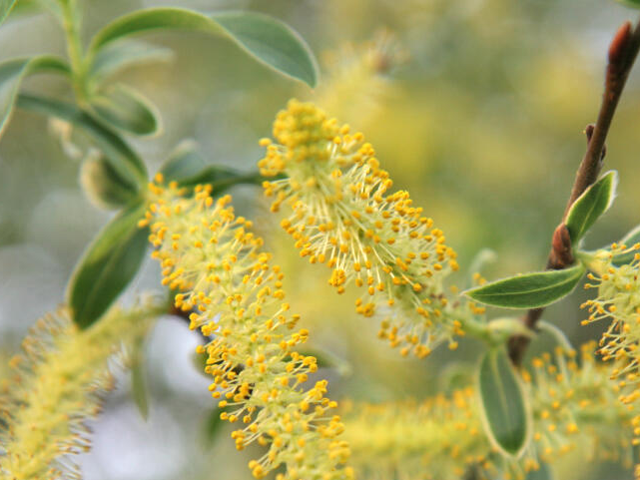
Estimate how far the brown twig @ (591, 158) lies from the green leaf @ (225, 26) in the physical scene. 50 mm or so.
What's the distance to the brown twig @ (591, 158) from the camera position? About 145 mm.
